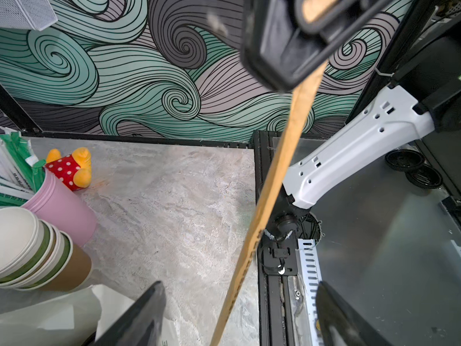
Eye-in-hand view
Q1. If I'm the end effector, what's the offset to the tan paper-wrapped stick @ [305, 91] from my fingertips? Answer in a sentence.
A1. In the end effector's own frame, reaching the tan paper-wrapped stick @ [305, 91] takes a move of 2 centimetres right, 8 centimetres up and 0 centimetres forward.

